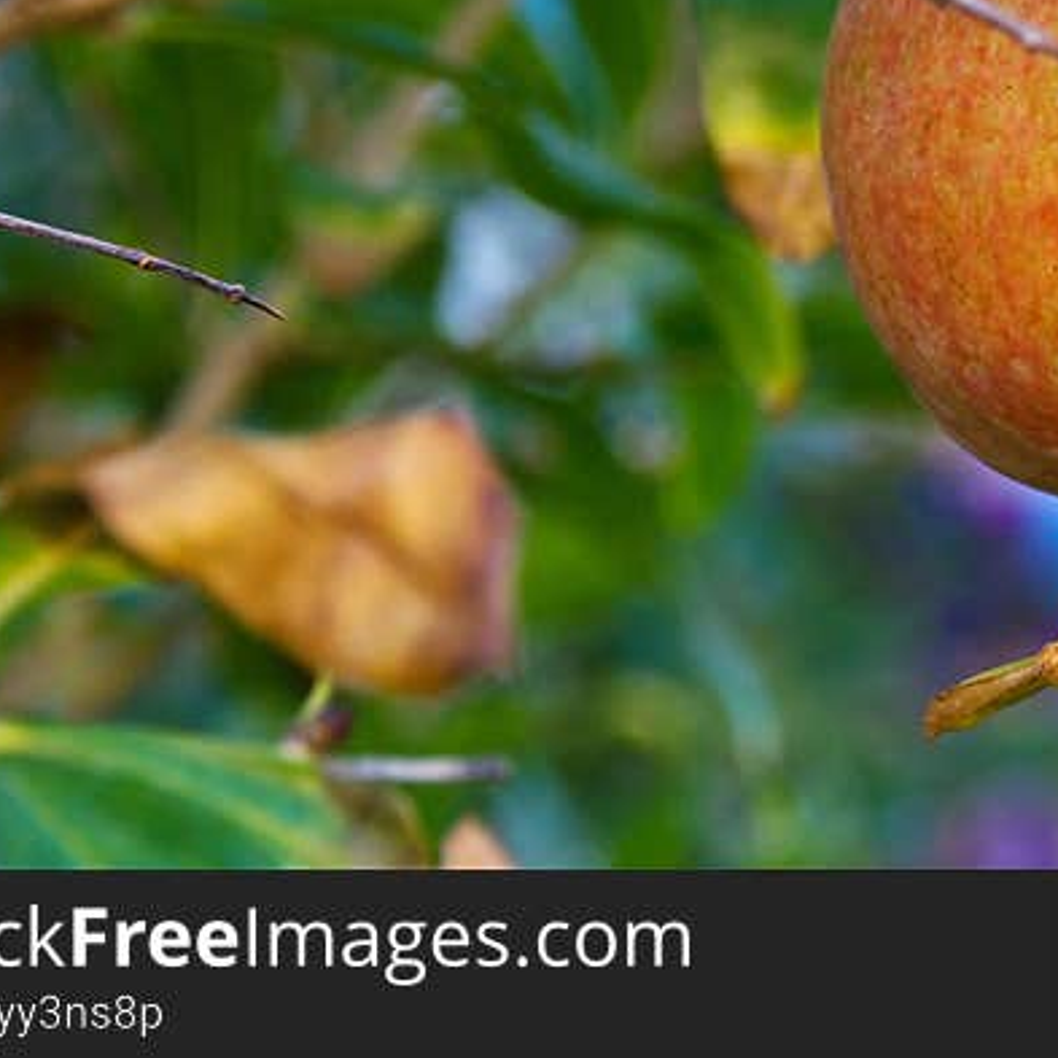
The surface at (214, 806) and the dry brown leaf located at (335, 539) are 1.2 inches apart.
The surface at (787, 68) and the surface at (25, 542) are 4.1 inches apart.
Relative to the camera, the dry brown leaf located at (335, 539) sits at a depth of 17.3 inches.
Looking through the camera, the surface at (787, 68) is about 16.8 inches away.
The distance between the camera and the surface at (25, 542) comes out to 17.9 inches.
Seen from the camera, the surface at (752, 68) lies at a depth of 16.7 inches.
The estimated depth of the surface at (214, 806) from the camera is 17.0 inches.
